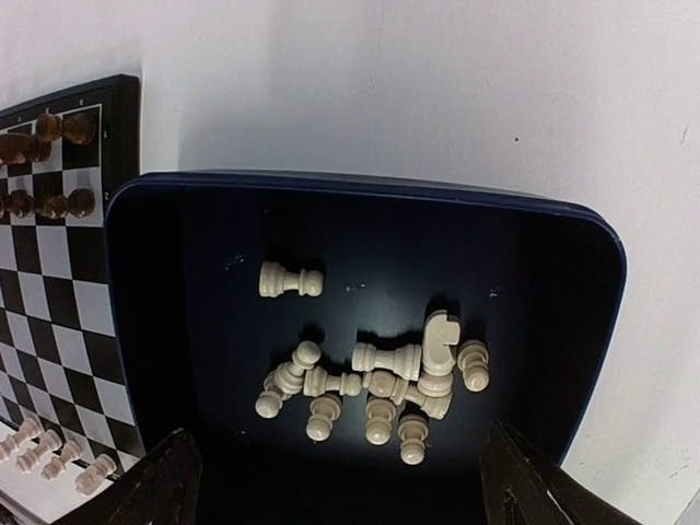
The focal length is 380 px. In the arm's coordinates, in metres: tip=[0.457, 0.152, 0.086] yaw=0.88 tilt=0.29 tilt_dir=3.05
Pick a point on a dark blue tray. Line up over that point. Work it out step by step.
Dark blue tray: at (528, 268)
Spot straight below the gripper: (367, 337)
Gap right in the image: about 0.073 m
Gap up in the image: about 0.034 m
Image right, in the arm's axes = (cos(yaw), sin(yaw)) = (cos(0.88), sin(0.88)) = (0.637, 0.771)
Image up, in the arm's axes = (-sin(yaw), cos(yaw)) = (-0.771, 0.637)
Move = gap right * image right + gap up * image up = 0.073 * (0.637, 0.771) + 0.034 * (-0.771, 0.637) = (0.020, 0.078) m
Goal = tip + move = (0.457, 0.152) + (0.020, 0.078) = (0.477, 0.230) m
Length of the move = sqrt(0.020^2 + 0.078^2) = 0.081 m
Lined up already (within 0.02 m)? 0.081 >= 0.02, so no
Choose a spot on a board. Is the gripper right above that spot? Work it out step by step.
Board: at (61, 376)
Spot straight below the gripper: (367, 337)
Gap right in the image: about -0.210 m
Gap up in the image: about -0.050 m
Image right, in the arm's axes = (cos(yaw), sin(yaw)) = (cos(0.88), sin(0.88)) = (0.637, 0.771)
Image up, in the arm's axes = (-sin(yaw), cos(yaw)) = (-0.771, 0.637)
Move = gap right * image right + gap up * image up = -0.210 * (0.637, 0.771) + (-0.050) * (-0.771, 0.637) = (-0.095, -0.194) m
Goal = tip + move = (0.457, 0.152) + (-0.095, -0.194) = (0.362, -0.042) m
Length of the move = sqrt((-0.095)^2 + (-0.194)^2) = 0.216 m
Lined up (within 0.02 m)? 0.216 >= 0.02, so no
